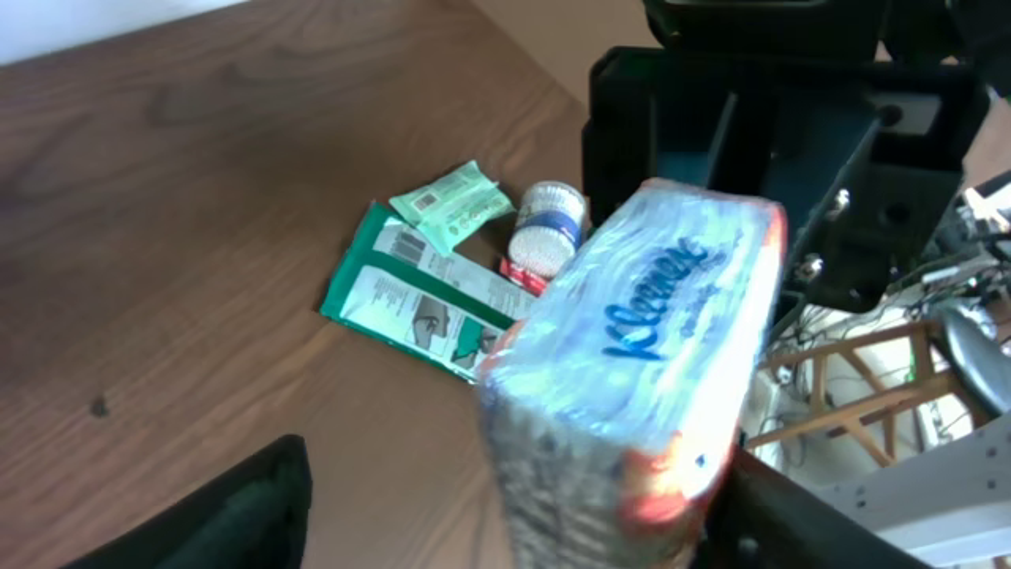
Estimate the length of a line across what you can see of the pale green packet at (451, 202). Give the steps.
Actual span ≈ 7.1 cm
Edges: (436, 181), (471, 232)
Span in pixels = √((471 - 436)² + (232 - 181)²) = 62 px
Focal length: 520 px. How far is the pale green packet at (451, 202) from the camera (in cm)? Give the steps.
Distance from the camera = focal length × actual span / span in pixels = 520 × 7.1 / 62 = 59.5 cm
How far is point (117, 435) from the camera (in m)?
0.34
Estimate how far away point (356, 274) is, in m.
0.47
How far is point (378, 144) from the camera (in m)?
0.58
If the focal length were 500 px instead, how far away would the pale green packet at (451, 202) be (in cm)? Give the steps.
Distance from the camera = focal length × actual span / span in pixels = 500 × 7.1 / 62 = 57.3 cm
